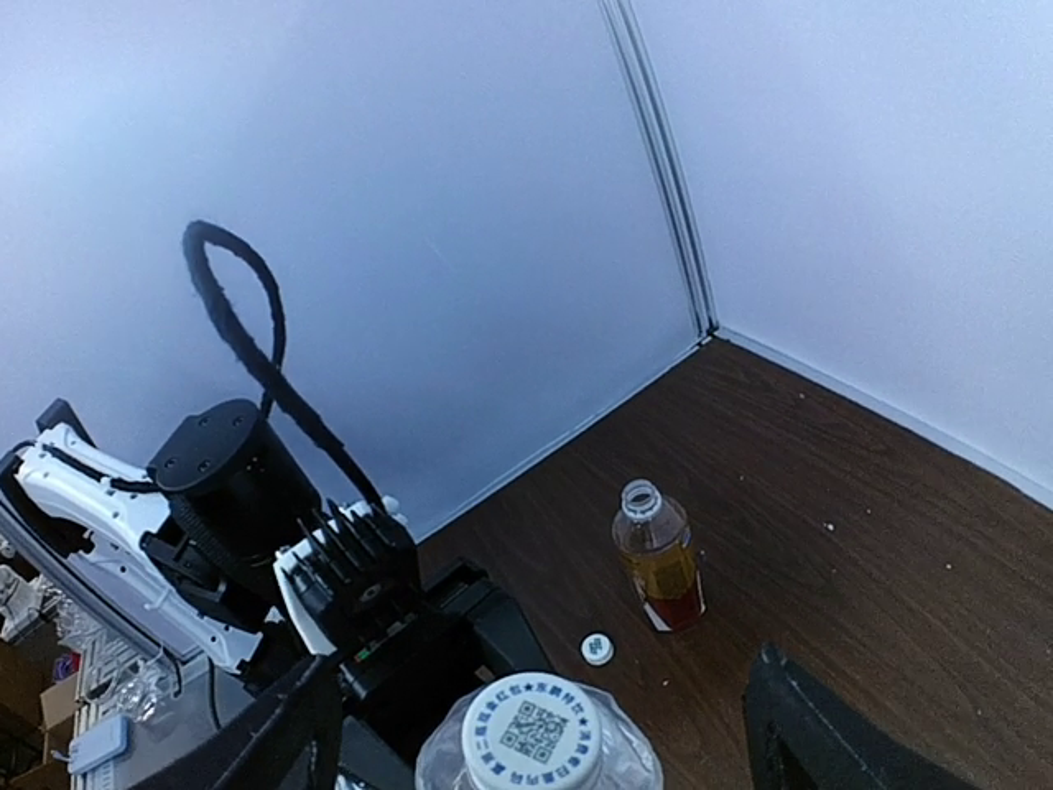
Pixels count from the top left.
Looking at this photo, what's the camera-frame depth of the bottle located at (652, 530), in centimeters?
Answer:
42.9 centimeters
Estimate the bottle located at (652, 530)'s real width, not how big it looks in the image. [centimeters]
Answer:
5.9 centimeters
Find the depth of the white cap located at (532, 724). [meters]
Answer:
0.100 meters
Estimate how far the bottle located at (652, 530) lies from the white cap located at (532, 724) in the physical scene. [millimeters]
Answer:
346 millimeters
